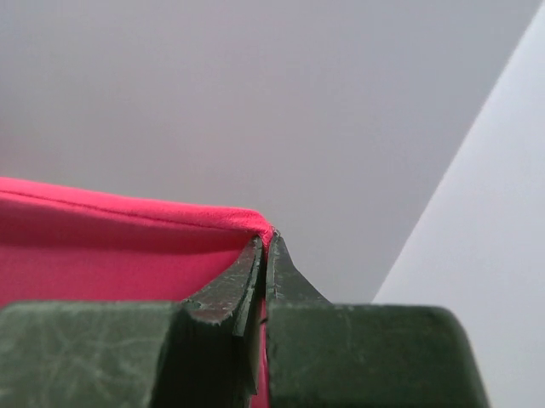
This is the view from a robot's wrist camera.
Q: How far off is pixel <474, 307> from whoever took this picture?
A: 474 mm
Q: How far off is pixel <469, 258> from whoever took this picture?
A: 518 mm
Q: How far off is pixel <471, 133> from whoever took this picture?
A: 631 mm
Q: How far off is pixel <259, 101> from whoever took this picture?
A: 680 mm
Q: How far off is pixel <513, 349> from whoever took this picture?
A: 388 mm
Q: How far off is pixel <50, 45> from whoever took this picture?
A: 681 mm
